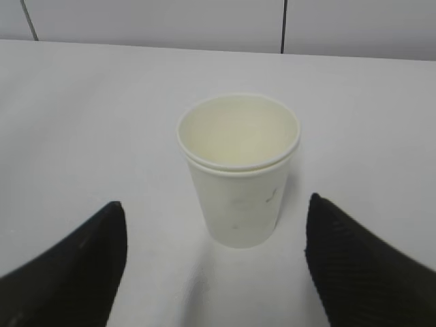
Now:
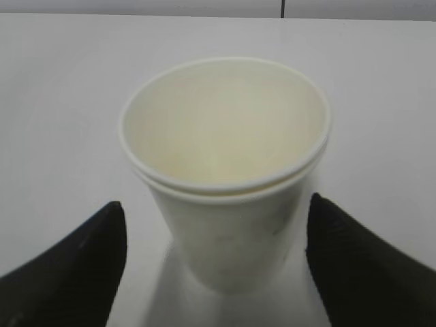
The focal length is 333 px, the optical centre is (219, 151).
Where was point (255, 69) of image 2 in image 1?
[257, 101]
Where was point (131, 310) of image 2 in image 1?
[172, 256]
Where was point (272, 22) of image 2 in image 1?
[274, 57]
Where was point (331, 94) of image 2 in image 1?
[316, 116]
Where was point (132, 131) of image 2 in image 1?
[184, 137]
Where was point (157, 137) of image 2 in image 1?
[196, 142]
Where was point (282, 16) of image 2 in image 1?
[282, 52]
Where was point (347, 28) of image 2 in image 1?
[333, 63]
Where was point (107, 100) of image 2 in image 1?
[144, 117]
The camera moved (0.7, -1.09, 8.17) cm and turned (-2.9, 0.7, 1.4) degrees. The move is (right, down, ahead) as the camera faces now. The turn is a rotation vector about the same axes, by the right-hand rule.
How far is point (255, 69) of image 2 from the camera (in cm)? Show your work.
Match in image 1: (257, 101)
Lens distortion: small
Corrected for the turn = (257, 101) rotated by (2.9, -0.7, -1.4) degrees = (252, 83)
Parallax in y = 83 − 69 = 14 px
Pixels from centre = 83 − 151 = -68 px
Depth = (focal length × move down − pixels from centre × move ahead) / parallax = (333 × (-1.09) − (-68) × 8.17) / 14 = (-362.97 − (-555.56)) / 14 = 192.59 / 14 = 13.8 cm
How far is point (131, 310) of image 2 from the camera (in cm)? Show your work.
Match in image 1: (172, 256)
Lens distortion: small
Corrected for the turn = (172, 256) rotated by (2.9, -0.7, -1.4) degrees = (171, 239)
Parallax in y = 239 − 310 = -71 px
Pixels from centre = 239 − 151 = 88 px
Depth = (focal length × move down − pixels from centre × move ahead) / parallax = (333 × (-1.09) − 88 × 8.17) / (-71) = (-362.97 − 718.96) / (-71) = -1081.93 / (-71) = 15.2 cm
